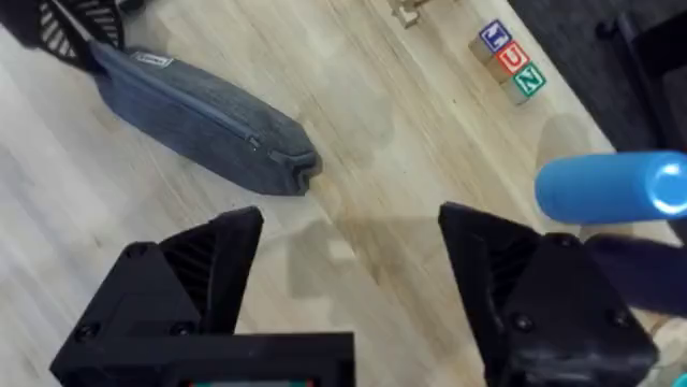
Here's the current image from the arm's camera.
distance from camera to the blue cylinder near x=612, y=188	35 centimeters
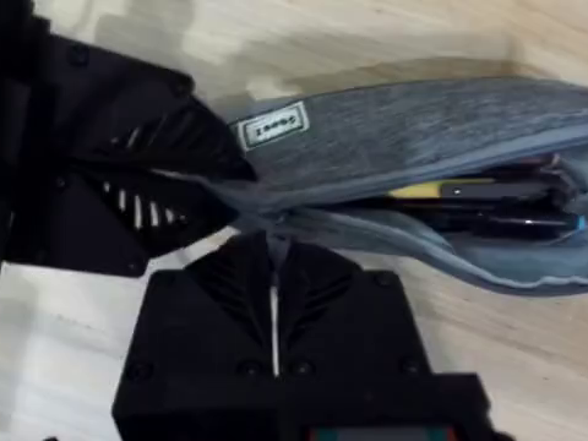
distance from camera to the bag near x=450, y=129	20 centimeters
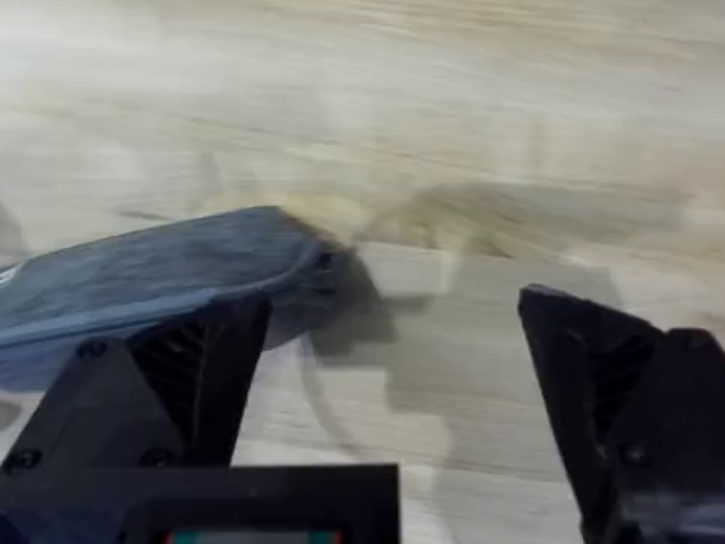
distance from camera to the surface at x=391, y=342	35 centimeters
